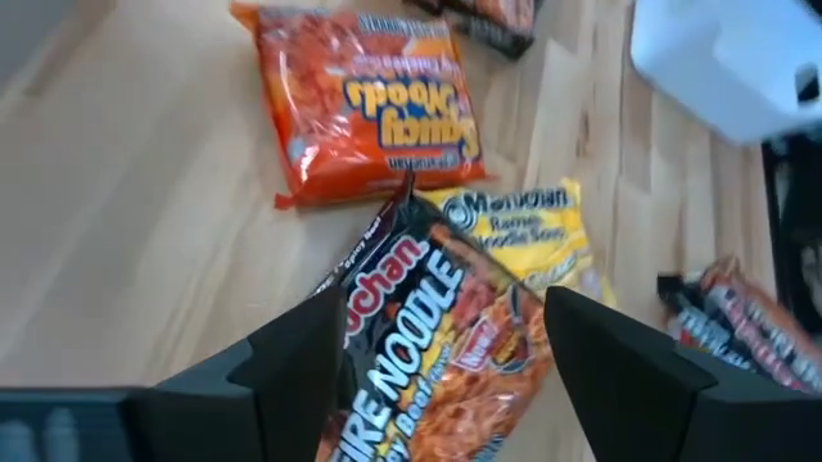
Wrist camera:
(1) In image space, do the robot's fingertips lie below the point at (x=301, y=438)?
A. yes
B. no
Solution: B. no
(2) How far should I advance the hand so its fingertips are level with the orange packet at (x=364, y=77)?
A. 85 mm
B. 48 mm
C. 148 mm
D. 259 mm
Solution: C. 148 mm
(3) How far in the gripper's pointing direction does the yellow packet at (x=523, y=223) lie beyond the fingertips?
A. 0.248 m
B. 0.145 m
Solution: B. 0.145 m
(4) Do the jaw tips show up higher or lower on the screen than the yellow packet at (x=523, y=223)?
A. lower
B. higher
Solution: A. lower
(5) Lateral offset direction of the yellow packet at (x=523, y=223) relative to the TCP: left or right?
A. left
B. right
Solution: B. right
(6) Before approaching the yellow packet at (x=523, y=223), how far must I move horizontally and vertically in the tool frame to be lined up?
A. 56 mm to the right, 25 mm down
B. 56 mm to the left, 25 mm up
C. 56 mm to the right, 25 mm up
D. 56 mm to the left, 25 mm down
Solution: A. 56 mm to the right, 25 mm down
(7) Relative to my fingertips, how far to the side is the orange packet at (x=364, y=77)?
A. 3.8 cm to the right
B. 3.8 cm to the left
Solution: B. 3.8 cm to the left
